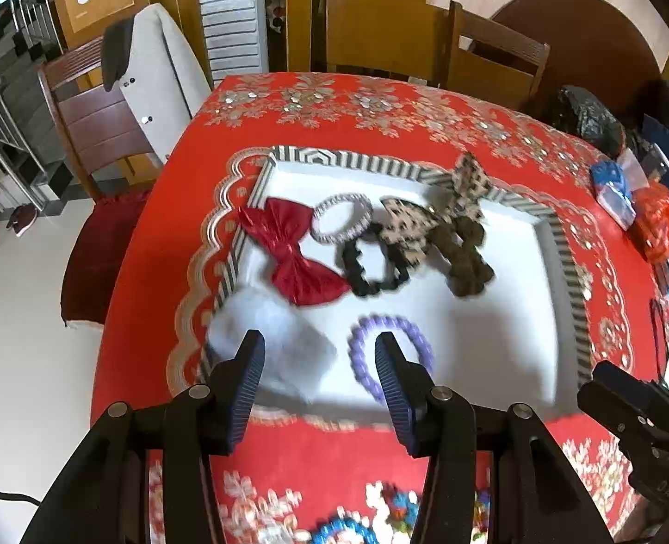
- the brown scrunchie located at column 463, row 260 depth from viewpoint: 8.8 inches
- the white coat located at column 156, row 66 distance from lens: 17.1 inches
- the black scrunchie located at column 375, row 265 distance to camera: 9.4 inches
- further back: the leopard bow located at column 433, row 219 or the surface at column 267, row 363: the leopard bow located at column 433, row 219
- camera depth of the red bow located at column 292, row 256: 8.2 inches
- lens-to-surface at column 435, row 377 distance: 7.9 inches
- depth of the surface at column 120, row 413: 2.3 inches
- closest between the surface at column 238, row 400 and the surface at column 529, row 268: the surface at column 238, row 400
